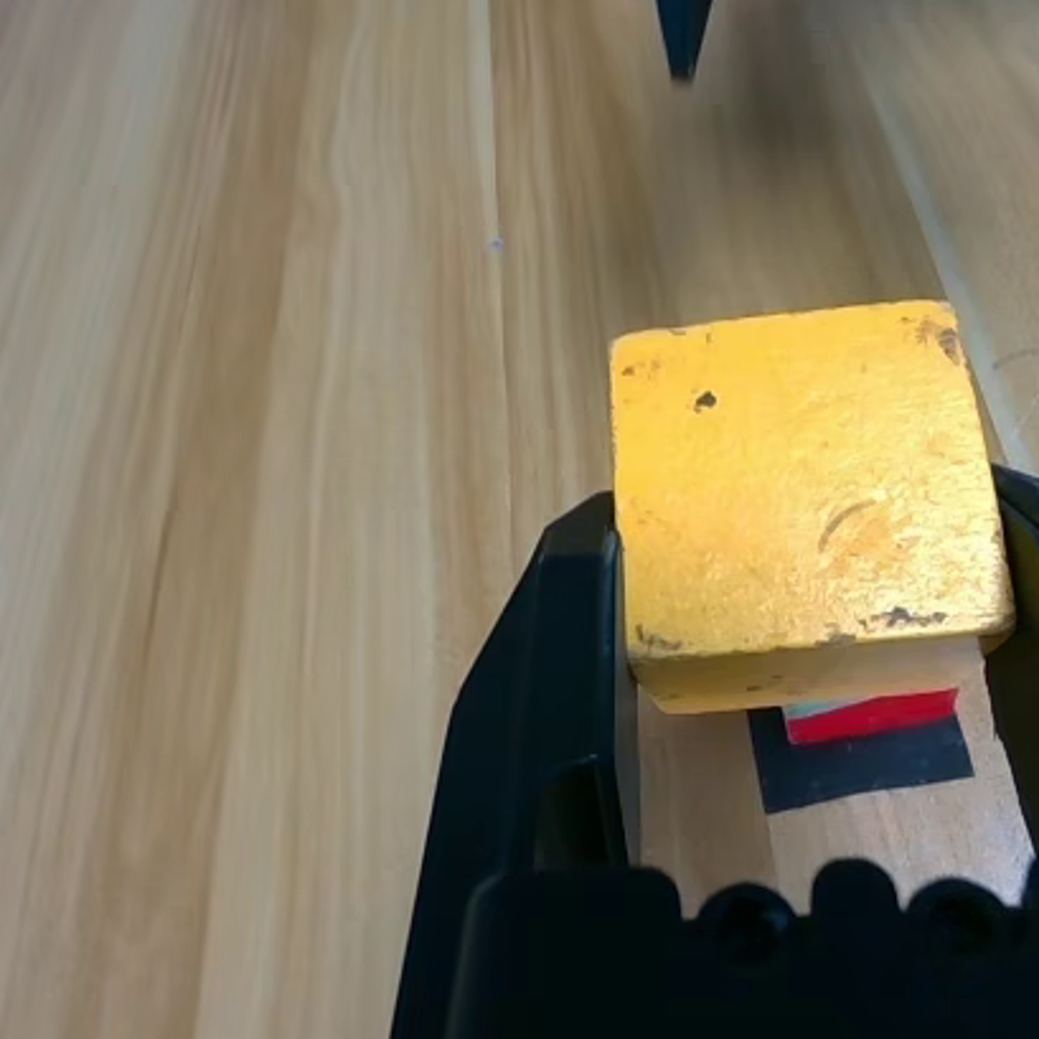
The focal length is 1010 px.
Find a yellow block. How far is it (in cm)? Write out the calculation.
Position in the image: (804, 483)
Opposite edges: (788, 316), (827, 698)
Apparent size = sqrt((827 - 788)**2 + (698 - 316)**2) = 384 px
Actual size ~ 4.5 cm
Depth = focal length * actual size / apparent size = 1010 * 4.5 / 384 = 11.8 cm
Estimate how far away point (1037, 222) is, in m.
0.32
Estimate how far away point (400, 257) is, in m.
0.35
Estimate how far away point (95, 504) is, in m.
0.32
